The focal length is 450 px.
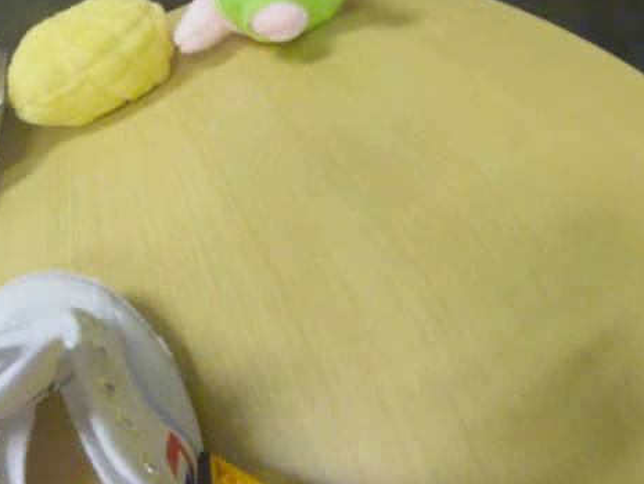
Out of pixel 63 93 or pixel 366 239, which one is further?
pixel 63 93

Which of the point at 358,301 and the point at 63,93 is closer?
the point at 358,301

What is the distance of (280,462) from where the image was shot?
0.507ft

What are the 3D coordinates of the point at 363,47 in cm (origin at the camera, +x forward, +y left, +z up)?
(34.4, -4.4, 18.1)

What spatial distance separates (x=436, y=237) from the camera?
21.1cm

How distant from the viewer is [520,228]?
205 mm

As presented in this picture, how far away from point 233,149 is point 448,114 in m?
0.14

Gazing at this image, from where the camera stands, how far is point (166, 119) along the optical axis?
34.3 cm

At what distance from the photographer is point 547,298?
17.9 cm

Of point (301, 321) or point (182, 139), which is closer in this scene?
point (301, 321)

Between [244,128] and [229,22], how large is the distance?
0.13m

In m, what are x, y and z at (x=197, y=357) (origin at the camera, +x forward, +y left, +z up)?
(0.194, 0.055, -0.060)

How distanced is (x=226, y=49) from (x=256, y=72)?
8.1 cm

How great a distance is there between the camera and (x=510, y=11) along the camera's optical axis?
349mm

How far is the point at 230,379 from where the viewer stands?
0.18 m

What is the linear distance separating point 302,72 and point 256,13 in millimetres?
65

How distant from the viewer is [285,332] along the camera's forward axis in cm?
19.4

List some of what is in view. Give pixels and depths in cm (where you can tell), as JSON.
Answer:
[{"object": "white shoe", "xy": [71, 400]}, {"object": "round wooden table", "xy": [445, 262], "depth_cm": 20.1}, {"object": "yellow plush toy", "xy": [92, 57], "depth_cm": 30.9}]
